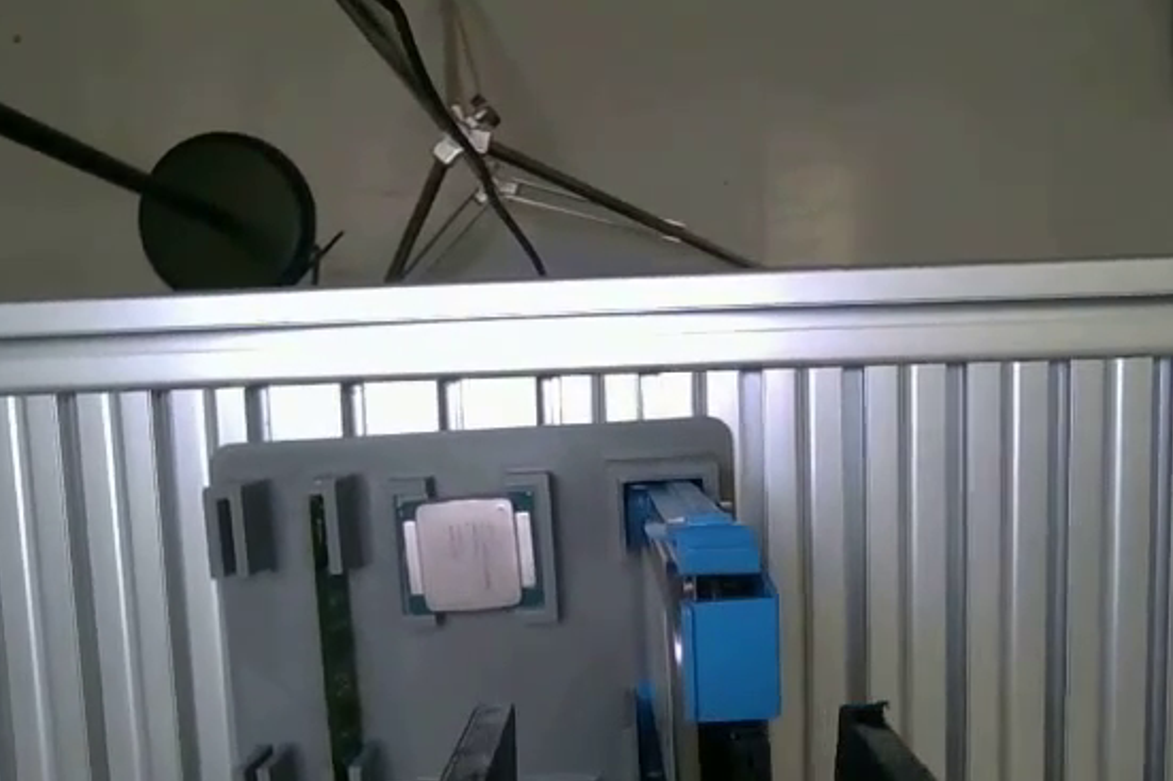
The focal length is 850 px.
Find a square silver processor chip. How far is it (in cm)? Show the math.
Position in the image: (465, 565)
Edge pixels: (408, 561), (519, 550)
Size in pixels = √((519 − 408)² + (561 − 550)²) = 112 px
Real size ≈ 4.3 cm
Distance from the camera = focal length × real size / size in pixels = 850 × 4.3 / 112 = 32.6 cm
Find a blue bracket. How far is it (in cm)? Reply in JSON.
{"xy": [729, 605], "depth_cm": 17.9}
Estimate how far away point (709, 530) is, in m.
0.21
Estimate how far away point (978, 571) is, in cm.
33.9
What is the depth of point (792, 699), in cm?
34.1
